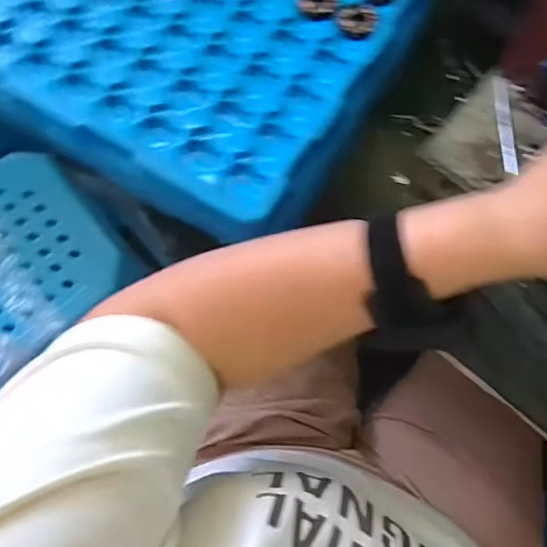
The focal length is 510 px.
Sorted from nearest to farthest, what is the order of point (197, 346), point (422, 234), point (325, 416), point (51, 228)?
point (422, 234), point (197, 346), point (325, 416), point (51, 228)

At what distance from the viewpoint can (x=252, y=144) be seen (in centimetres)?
37.1

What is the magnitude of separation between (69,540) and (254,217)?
0.672ft

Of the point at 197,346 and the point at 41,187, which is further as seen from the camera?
the point at 41,187

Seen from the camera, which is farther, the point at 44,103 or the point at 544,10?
the point at 44,103

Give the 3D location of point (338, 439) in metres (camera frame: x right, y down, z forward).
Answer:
(0.069, 0.170, 0.541)

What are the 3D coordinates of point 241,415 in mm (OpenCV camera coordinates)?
(-29, 136, 514)

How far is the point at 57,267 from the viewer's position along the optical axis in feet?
2.440

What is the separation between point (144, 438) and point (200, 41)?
0.303m

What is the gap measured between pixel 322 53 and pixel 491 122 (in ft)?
0.459

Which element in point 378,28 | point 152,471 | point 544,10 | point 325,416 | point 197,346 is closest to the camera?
point 152,471

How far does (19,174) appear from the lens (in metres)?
0.785

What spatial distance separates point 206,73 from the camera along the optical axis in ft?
1.278

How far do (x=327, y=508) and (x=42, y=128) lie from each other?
32.6 cm

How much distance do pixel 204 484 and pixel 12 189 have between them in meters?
0.623

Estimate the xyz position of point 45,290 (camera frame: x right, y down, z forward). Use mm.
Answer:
(-315, 20, 740)

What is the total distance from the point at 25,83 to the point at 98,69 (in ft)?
0.175

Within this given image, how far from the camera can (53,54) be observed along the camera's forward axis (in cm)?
40.3

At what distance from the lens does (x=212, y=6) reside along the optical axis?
0.406 m

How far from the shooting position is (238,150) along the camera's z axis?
37.0cm

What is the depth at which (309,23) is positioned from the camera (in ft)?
1.288

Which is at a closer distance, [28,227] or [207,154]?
[207,154]

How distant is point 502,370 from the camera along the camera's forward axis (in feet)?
1.216
